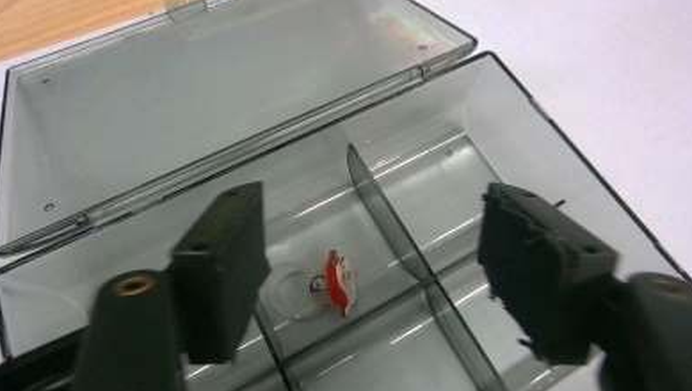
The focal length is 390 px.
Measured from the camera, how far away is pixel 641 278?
2.56 inches

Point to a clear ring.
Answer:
(292, 292)

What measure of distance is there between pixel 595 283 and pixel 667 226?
0.145 metres

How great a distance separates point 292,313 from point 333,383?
29mm

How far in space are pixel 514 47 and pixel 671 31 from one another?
9.2 cm

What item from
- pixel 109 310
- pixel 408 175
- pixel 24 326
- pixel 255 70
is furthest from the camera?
pixel 255 70

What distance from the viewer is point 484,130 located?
0.576 feet

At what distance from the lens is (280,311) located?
14.9cm

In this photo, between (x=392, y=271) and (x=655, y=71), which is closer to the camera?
(x=392, y=271)

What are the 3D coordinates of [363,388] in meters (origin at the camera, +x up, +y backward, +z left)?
(-0.071, -0.141, -0.006)

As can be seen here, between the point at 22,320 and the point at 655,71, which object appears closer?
the point at 22,320

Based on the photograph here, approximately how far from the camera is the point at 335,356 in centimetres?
14.5

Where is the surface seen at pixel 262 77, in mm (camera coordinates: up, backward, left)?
(60, -194, 42)

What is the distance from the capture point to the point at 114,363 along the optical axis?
50 millimetres

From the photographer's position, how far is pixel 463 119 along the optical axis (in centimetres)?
17.9

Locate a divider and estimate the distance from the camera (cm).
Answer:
[379,198], 14.8 cm

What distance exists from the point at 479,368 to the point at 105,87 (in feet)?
0.690

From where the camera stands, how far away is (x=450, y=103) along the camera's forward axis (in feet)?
0.562

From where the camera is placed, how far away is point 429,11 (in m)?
0.198
